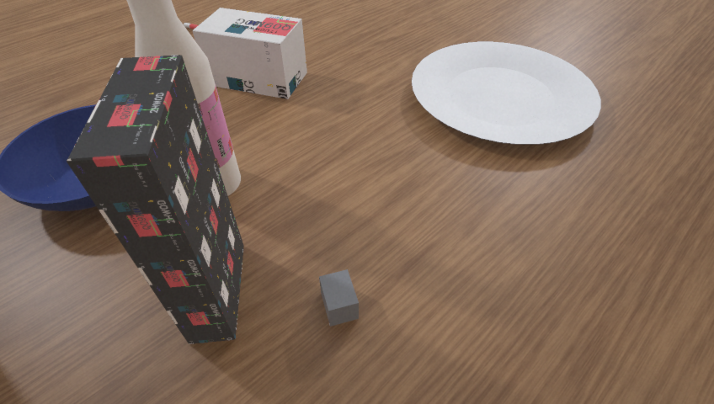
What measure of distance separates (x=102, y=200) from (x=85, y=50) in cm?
58.2

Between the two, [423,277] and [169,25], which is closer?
[169,25]

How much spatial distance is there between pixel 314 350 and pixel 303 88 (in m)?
0.373

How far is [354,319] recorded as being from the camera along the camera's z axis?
0.356 m

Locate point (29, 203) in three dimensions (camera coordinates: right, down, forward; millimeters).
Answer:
(-297, 1, 390)

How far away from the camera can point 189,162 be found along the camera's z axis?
262 mm

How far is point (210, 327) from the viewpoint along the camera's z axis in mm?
326

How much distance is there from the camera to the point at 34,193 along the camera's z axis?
0.436 meters

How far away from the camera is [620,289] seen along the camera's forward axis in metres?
0.375

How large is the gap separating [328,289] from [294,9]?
0.591m

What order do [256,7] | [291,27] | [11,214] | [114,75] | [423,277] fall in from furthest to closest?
[256,7], [291,27], [11,214], [423,277], [114,75]

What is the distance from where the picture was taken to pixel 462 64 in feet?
2.025

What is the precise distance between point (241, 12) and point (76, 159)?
0.441m

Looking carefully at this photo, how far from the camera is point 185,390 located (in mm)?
319

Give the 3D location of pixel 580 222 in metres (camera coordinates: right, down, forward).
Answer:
(0.222, 0.020, 0.427)

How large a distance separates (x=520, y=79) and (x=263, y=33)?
0.352 m

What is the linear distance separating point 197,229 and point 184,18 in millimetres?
610

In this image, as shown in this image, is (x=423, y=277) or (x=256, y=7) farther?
(x=256, y=7)

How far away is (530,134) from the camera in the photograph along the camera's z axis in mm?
502

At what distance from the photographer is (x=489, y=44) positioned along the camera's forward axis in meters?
0.640

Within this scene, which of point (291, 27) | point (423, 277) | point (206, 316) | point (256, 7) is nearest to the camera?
point (206, 316)

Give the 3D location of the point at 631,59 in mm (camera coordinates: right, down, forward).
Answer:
(409, -213, 641)

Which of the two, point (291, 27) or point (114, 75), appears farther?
point (291, 27)
